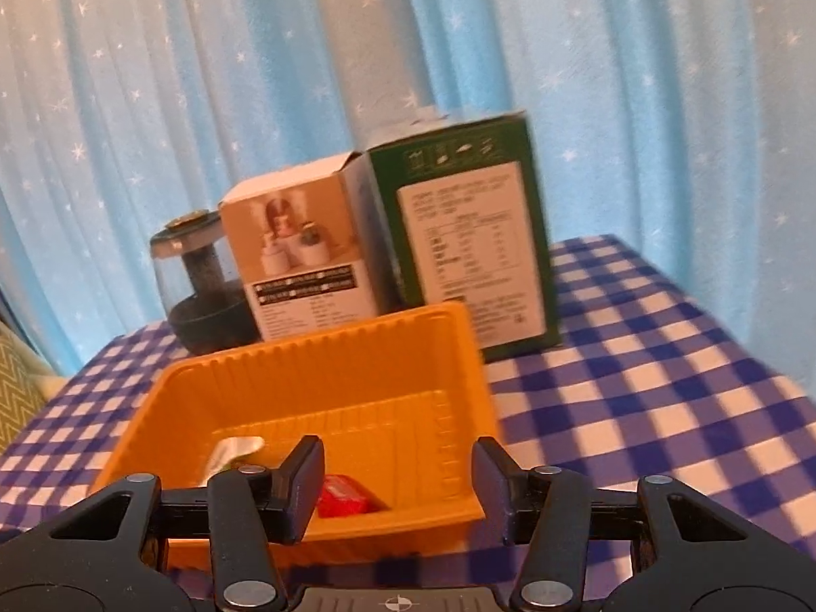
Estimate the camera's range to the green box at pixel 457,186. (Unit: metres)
0.375 metres.

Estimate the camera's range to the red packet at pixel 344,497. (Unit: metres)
0.266 metres.

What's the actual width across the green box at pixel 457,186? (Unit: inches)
4.9 inches.

